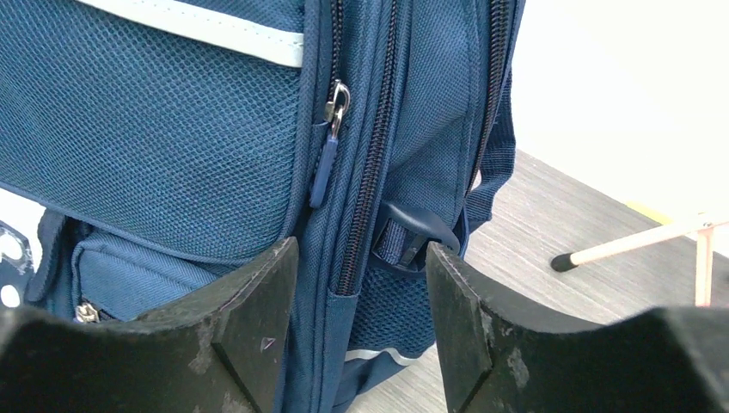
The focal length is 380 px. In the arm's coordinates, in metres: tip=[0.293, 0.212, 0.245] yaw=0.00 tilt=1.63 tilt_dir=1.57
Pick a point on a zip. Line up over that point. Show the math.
Zip: pixel (376, 151)
Where the gripper would land: (358, 248)
Gap right in the image ≈ 0.001 m
Gap up in the image ≈ 0.011 m
Image right, in the arm's axes = (cos(yaw), sin(yaw)) = (cos(0.00), sin(0.00)) = (1.000, 0.000)
Image up, in the arm's axes = (-sin(yaw), cos(yaw)) = (0.000, 1.000)
Move = gap right × image right + gap up × image up = 0.001 × (1.000, 0.000) + 0.011 × (0.000, 1.000) = (0.001, 0.011) m
New position = tip + move = (0.293, 0.212) + (0.001, 0.011) = (0.294, 0.223) m
Length of the move = √(0.001² + 0.011²) = 0.011 m
Lined up to begin with (within 0.02 m)? 0.011 < 0.02, so yes
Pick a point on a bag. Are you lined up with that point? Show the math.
Bag: pixel (221, 125)
Where the gripper would land: (358, 248)
Gap right in the image ≈ -0.051 m
Gap up in the image ≈ 0.013 m
Image right, in the arm's axes = (cos(yaw), sin(yaw)) = (cos(0.00), sin(0.00)) = (1.000, 0.000)
Image up, in the arm's axes = (-sin(yaw), cos(yaw)) = (0.000, 1.000)
Move = gap right × image right + gap up × image up = -0.051 × (1.000, 0.000) + 0.013 × (0.000, 1.000) = (-0.051, 0.013) m
New position = tip + move = (0.293, 0.212) + (-0.051, 0.013) = (0.242, 0.225) m
Length of the move = √((-0.051)² + 0.013²) = 0.053 m
Lined up (within 0.02 m)? 0.053 ≥ 0.02, so no
